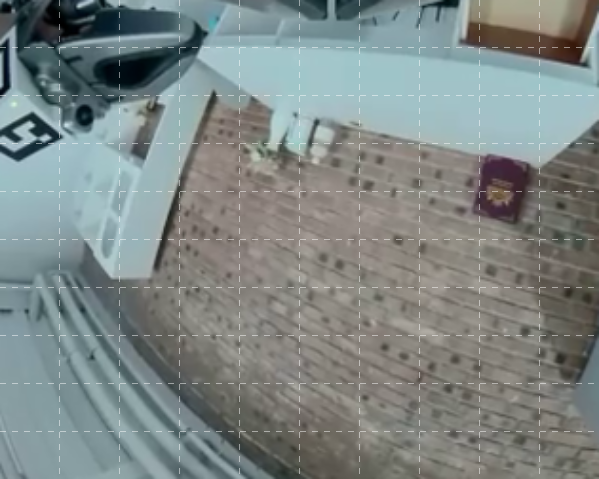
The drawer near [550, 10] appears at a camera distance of 1.1 feet.
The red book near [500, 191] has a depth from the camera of 2.7 feet.
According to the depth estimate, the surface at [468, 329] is 3.1 feet from the camera.
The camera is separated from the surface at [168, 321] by 5.8 feet.
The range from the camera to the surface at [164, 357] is 5.9 feet.
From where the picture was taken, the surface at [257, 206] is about 4.7 feet away.
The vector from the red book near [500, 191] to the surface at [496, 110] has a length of 1.3 feet.
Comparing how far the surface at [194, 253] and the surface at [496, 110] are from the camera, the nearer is the surface at [496, 110].
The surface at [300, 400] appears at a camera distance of 4.2 feet.
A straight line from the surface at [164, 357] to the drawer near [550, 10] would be 7.8 feet long.
